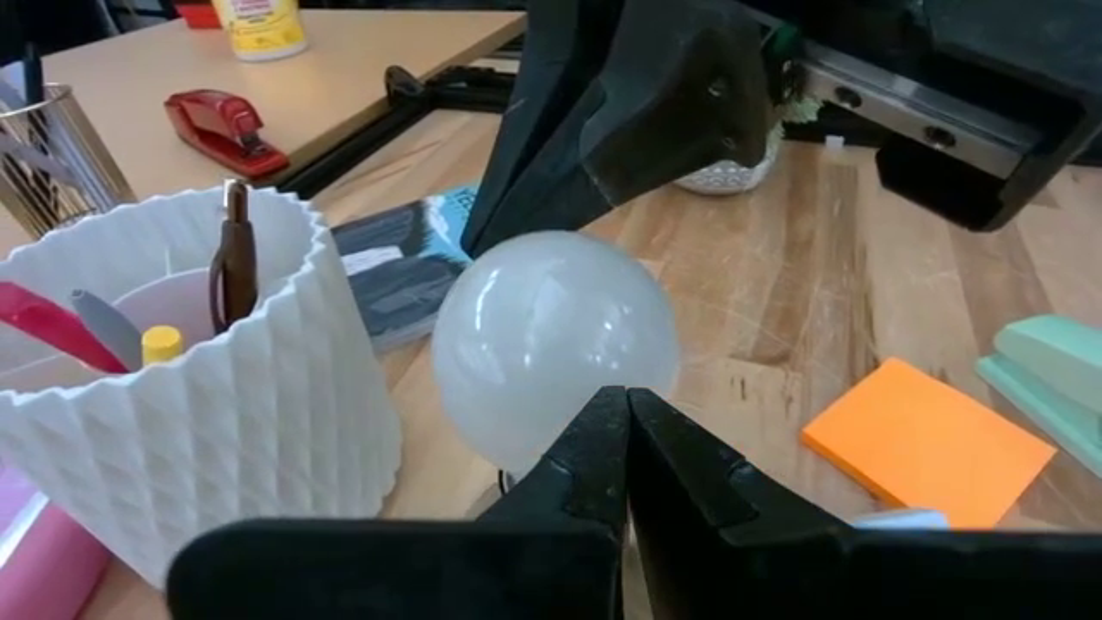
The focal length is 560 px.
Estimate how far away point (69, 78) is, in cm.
81.3
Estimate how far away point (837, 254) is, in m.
0.367
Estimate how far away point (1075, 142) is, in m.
0.093
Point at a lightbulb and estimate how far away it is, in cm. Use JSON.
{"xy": [553, 329], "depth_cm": 11.6}
